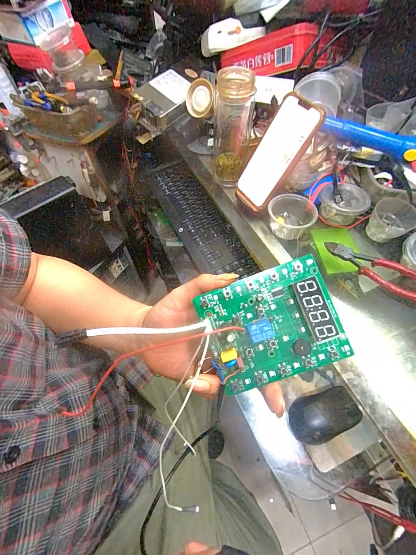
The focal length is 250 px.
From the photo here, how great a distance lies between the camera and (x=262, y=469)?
946 millimetres

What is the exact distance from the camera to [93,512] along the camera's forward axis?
28.6 cm

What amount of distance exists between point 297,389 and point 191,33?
2.742ft

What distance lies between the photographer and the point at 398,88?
1.498ft

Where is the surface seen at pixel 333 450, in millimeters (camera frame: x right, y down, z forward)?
(191, 262, 379)

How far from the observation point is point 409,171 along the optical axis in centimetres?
42.5

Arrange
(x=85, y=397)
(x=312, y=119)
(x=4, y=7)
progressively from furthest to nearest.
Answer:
1. (x=4, y=7)
2. (x=312, y=119)
3. (x=85, y=397)

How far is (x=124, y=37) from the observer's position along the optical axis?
0.758m

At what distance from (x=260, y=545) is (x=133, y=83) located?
100.8 centimetres

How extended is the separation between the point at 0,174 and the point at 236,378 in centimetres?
92.0

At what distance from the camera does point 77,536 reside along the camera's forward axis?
0.274 meters

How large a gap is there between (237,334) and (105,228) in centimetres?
78.1

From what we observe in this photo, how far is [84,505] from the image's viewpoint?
279 mm

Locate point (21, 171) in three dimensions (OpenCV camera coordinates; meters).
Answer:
(-0.581, -0.329, 0.779)

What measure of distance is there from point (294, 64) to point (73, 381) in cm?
63.8

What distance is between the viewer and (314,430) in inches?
14.93

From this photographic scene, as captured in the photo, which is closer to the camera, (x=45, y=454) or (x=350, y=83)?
(x=45, y=454)

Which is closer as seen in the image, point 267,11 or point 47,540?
point 47,540

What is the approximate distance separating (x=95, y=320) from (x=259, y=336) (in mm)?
214

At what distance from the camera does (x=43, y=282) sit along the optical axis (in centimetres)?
33.1

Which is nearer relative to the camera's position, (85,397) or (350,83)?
(85,397)

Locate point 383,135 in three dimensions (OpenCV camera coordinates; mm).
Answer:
(297, -241, 423)

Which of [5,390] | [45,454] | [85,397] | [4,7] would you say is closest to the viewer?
[5,390]
